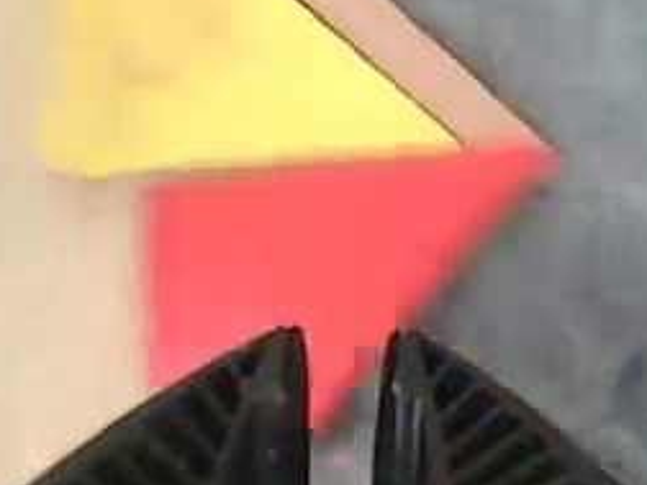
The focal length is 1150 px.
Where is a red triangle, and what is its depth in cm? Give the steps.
Pixel: (340, 247)
Endpoints: (343, 162), (362, 374)
Size in pixels = sqrt((362 - 343)^2 + (374 - 162)^2) = 213 px
Actual size: about 3.7 cm
Distance from the camera = focal length * actual size / size in pixels = 1150 * 3.7 / 213 = 20.0 cm
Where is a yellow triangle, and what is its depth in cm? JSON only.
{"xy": [191, 65], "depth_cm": 20.5}
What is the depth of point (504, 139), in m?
0.207
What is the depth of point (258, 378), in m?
0.115
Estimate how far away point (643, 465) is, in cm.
20.7
